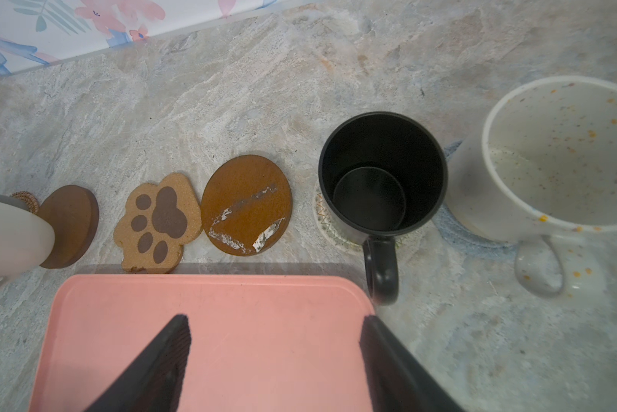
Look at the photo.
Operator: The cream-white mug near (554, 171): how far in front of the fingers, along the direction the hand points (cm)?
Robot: 13.4cm
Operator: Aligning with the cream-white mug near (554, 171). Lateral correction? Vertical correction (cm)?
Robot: right: 22.8cm / up: 0.1cm
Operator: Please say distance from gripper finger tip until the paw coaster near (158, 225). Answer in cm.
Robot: 28.3cm
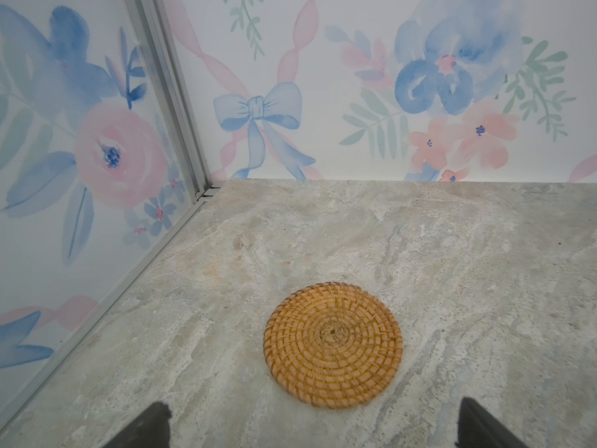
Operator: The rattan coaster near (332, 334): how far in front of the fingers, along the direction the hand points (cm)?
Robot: 10.5cm
